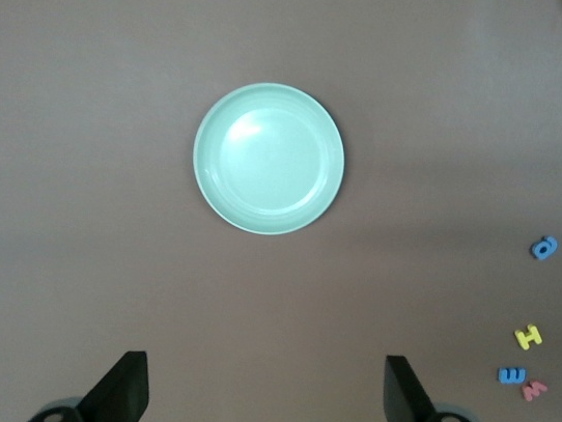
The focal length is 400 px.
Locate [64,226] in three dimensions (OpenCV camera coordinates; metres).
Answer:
(-0.315, 0.023, 0.591)

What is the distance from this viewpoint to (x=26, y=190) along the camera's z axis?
583 millimetres

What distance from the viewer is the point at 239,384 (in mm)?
628

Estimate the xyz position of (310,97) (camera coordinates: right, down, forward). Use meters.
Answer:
(0.038, -0.144, 0.518)

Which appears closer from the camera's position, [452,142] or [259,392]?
[452,142]

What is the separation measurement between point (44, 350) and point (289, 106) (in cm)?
53.6

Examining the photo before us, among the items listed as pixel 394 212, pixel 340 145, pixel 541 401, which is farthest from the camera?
pixel 541 401

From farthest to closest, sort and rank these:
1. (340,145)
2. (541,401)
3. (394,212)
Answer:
(541,401) > (394,212) > (340,145)

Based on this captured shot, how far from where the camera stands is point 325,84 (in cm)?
53.6

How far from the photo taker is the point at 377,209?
0.57 metres

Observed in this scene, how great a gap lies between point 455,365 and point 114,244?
551 millimetres

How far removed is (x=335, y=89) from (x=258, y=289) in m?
0.30

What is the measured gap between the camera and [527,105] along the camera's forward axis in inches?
20.78

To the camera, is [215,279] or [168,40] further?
[215,279]

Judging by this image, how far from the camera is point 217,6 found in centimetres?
52.4

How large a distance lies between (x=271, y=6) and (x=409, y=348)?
20.68 inches

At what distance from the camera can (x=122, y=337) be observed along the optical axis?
621 mm

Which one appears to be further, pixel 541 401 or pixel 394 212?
pixel 541 401

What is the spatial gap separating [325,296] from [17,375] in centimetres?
51.0

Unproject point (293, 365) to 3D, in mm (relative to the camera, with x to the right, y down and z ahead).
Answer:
(21, 241, 618)

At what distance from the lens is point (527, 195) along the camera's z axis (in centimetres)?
55.1

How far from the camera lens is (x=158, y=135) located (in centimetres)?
56.0

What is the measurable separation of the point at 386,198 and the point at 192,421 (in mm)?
471
